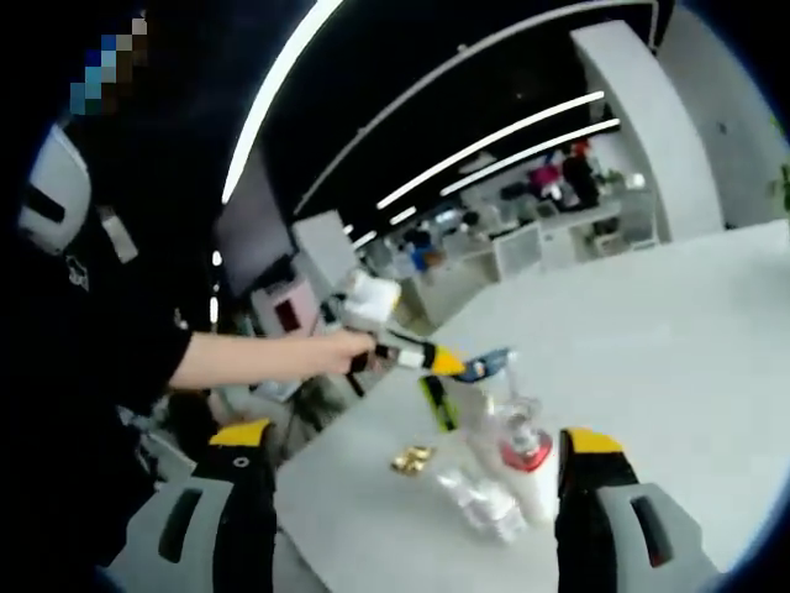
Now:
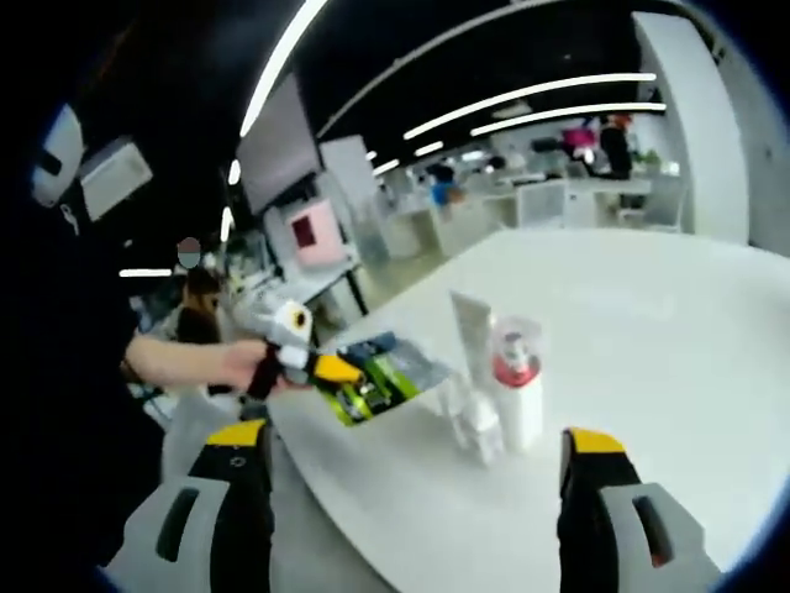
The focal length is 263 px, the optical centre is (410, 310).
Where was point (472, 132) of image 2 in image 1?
[441, 192]
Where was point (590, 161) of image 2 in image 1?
[558, 196]
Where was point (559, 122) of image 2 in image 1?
[523, 165]
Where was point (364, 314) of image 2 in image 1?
[360, 395]
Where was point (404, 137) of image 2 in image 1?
[377, 207]
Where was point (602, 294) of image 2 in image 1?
[600, 333]
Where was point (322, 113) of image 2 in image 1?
[294, 192]
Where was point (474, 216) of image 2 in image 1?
[456, 277]
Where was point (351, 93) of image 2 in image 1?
[322, 167]
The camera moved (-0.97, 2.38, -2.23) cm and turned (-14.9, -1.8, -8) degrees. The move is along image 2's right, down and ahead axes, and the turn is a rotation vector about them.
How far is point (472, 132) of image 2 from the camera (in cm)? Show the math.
Match in image 1: (441, 192)
Lens distortion: too large to triangulate
Depth ~ 416.5 cm
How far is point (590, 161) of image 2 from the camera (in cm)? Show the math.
Match in image 1: (558, 196)
Lens distortion: too large to triangulate
Depth ~ 298.7 cm
